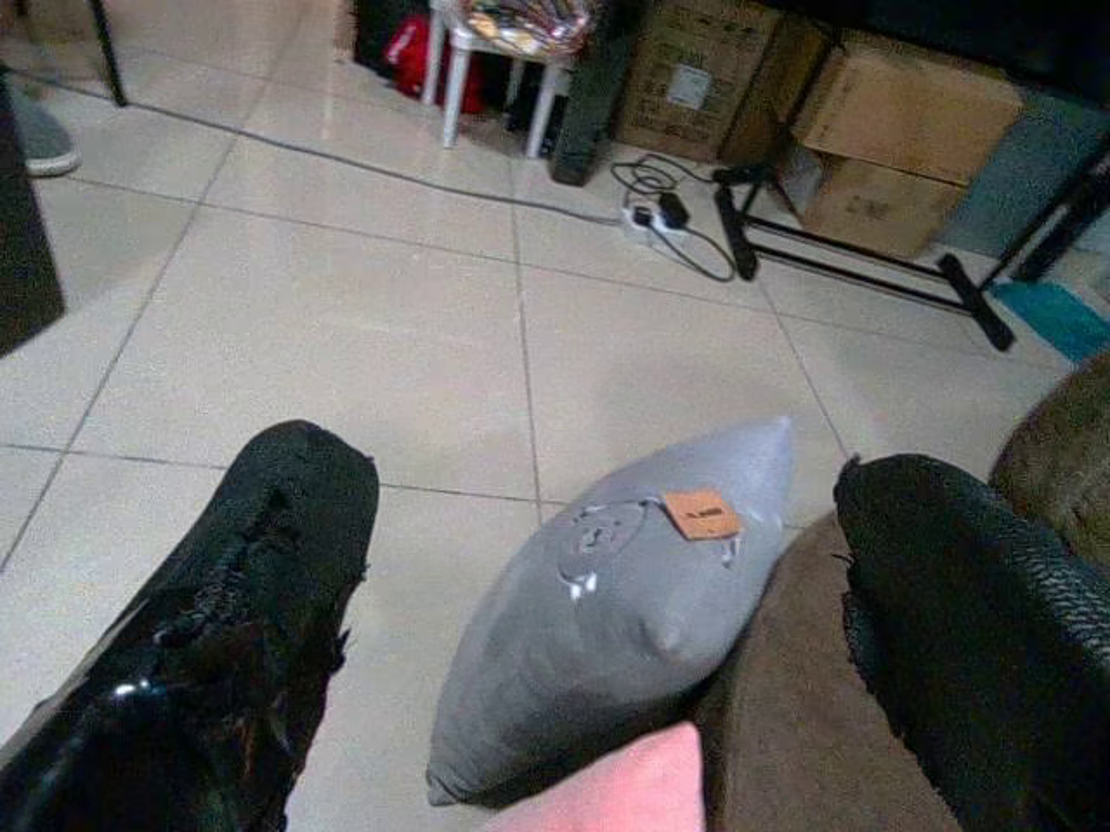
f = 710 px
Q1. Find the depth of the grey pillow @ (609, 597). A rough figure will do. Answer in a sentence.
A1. Measured from the camera, the grey pillow @ (609, 597) is 44 cm away.

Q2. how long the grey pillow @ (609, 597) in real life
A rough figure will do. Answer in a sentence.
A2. The longest side of the grey pillow @ (609, 597) is approximately 47 cm.

